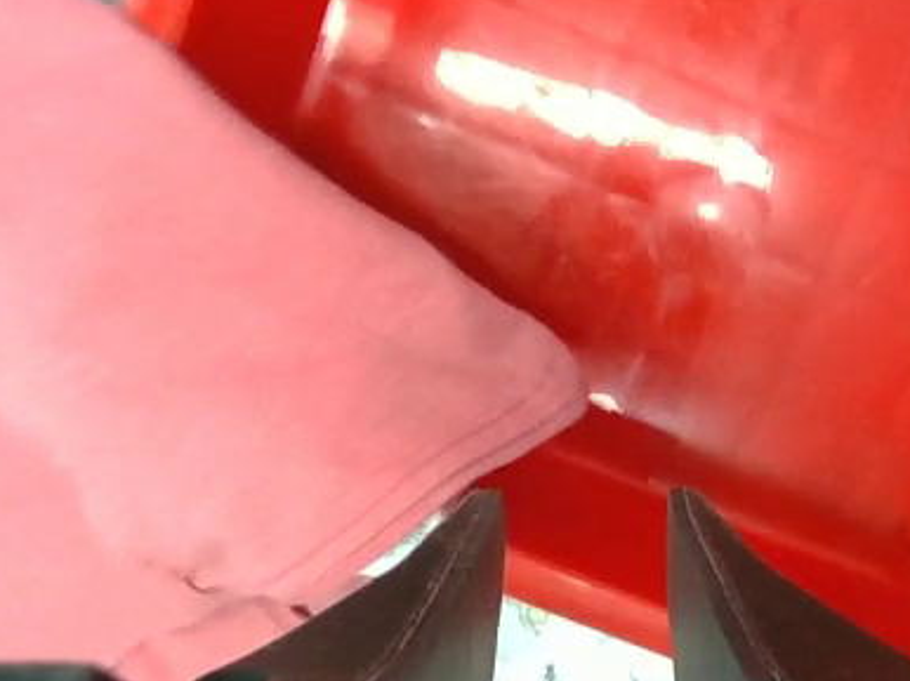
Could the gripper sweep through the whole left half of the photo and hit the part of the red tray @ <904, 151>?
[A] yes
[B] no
B
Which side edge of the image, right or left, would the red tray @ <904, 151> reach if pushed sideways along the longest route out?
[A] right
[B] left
B
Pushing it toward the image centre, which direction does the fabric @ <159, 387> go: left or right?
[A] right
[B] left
A
